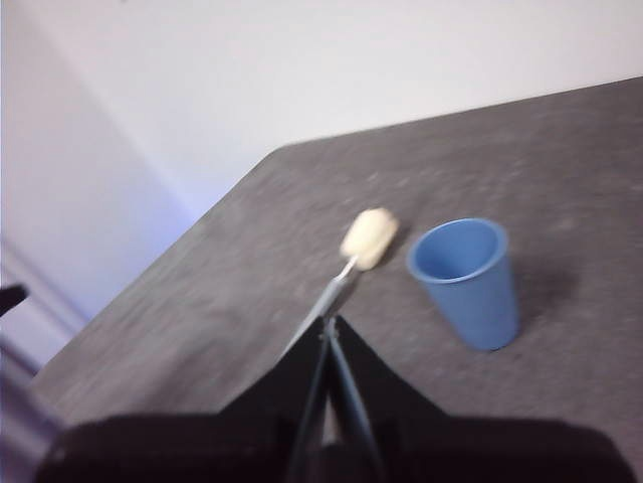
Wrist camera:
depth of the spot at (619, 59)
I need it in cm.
Roughly 65.6 cm from the viewpoint.

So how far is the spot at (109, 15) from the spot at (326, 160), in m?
0.675 m

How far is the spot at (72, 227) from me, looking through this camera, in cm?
142.5 cm from the camera.

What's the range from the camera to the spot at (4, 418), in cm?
Depth: 132.4 cm.

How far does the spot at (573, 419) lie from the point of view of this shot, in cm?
About 34.9 cm.

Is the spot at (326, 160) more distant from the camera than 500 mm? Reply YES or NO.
YES.

